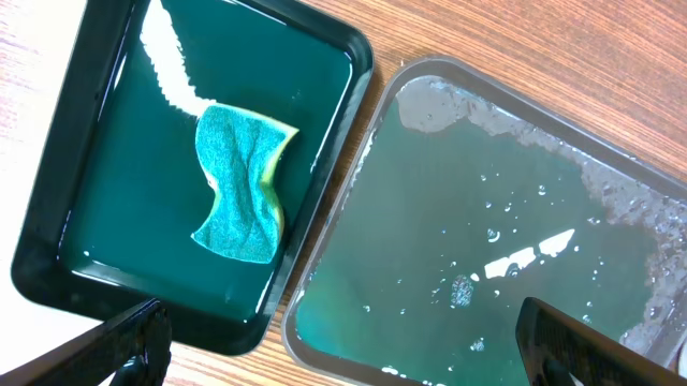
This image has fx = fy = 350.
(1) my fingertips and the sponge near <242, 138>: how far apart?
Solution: Approx. 0.189 m
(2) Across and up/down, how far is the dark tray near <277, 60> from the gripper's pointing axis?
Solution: Left by 0.052 m / up by 0.046 m
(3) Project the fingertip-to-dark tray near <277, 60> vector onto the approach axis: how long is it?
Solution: Approx. 0.224 m
